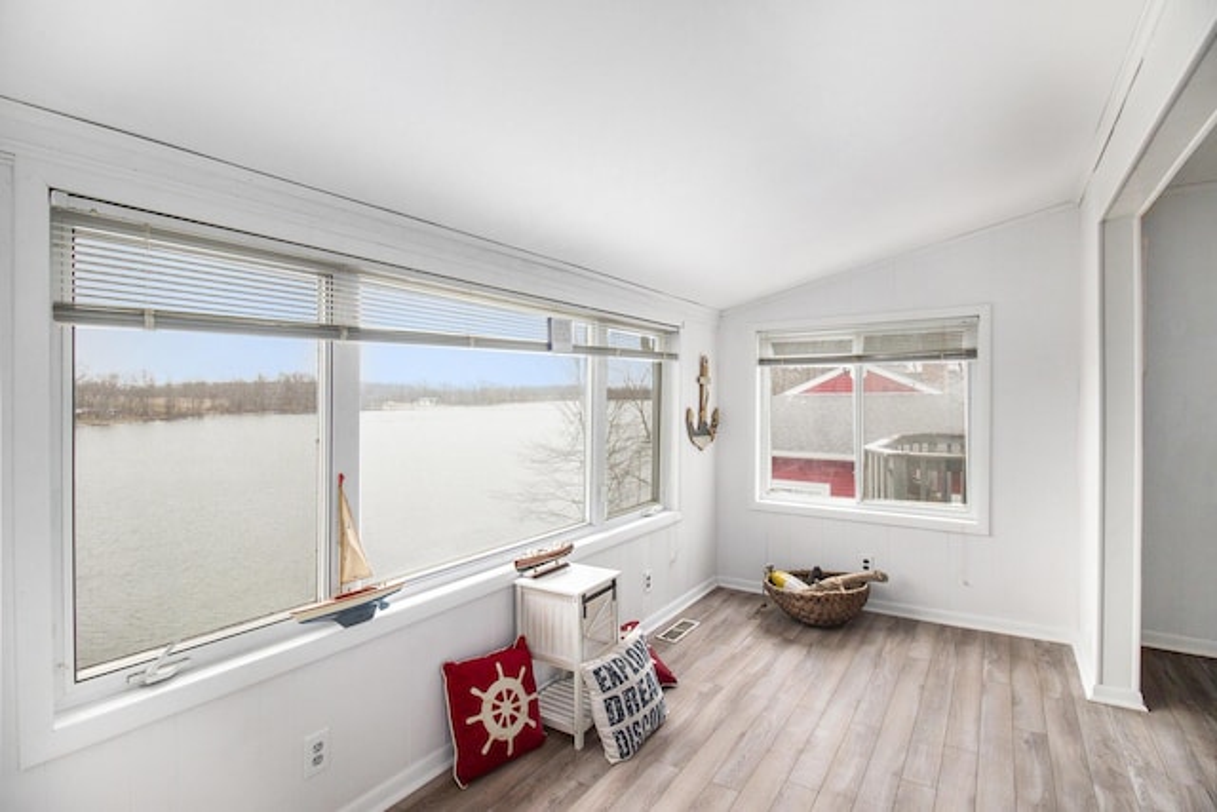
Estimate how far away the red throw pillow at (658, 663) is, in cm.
311.9
